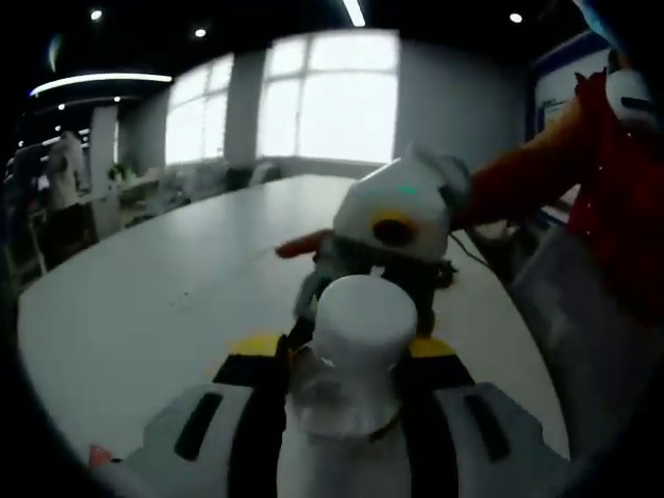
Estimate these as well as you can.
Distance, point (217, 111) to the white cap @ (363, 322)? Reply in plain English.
As the crow flies, point (217, 111) to the white cap @ (363, 322) is 3.8 m.
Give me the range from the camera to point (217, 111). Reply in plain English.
From the viewpoint of this photo, point (217, 111) is 2.6 m away.
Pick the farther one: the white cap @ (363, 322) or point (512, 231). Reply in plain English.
Checking the white cap @ (363, 322) against point (512, 231), the farther from the camera turns out to be point (512, 231).
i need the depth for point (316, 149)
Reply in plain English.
Judging by eye, point (316, 149) is 2.5 m from the camera.
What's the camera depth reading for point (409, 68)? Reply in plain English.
Seen from the camera, point (409, 68) lies at a depth of 1.8 m.
